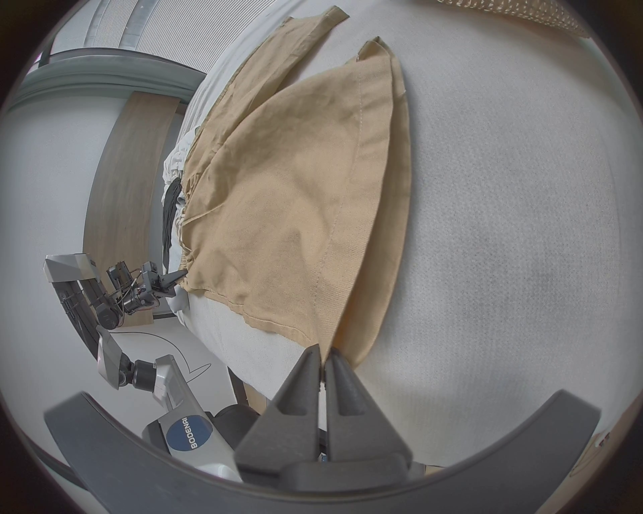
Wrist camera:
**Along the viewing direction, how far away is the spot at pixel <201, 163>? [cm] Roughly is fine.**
About 25cm.

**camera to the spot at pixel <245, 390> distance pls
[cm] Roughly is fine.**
About 111cm.

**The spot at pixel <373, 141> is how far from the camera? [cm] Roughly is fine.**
About 8cm.

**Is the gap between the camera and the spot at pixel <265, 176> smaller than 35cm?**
Yes.

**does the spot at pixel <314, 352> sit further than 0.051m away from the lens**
Yes.

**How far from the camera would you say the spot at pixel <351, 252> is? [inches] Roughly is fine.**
About 3in.

